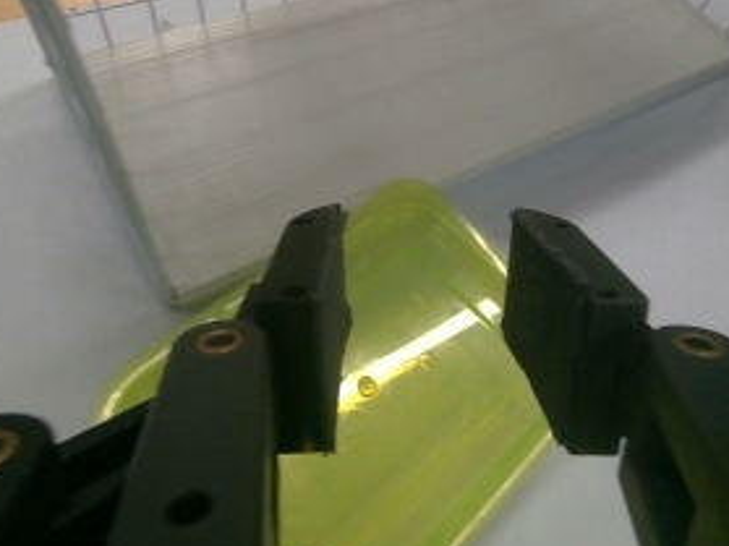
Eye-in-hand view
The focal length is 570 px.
Which would the camera see as farther away: the lid at x=411, y=476 or the point at x=168, y=270? Answer in a sentence.
The point at x=168, y=270 is further away.

Which would the camera see as farther away: the point at x=137, y=155 or the point at x=539, y=320? Answer in a sentence.
The point at x=137, y=155 is further away.

Which would the camera see as farther away: the point at x=597, y=218 or the point at x=320, y=434? Answer in a sentence.
The point at x=597, y=218 is further away.

What's the camera's distance to the point at x=424, y=124? Tell me briefly.
29.8cm from the camera.

Distance of the point at x=212, y=16 from the lens? Answer in a sentence.
The point at x=212, y=16 sits about 32.2cm away.

I want to know how far the lid at x=411, y=476 is from the point at x=320, y=434. Tell me briefly.
Somewhere around 10.0cm.

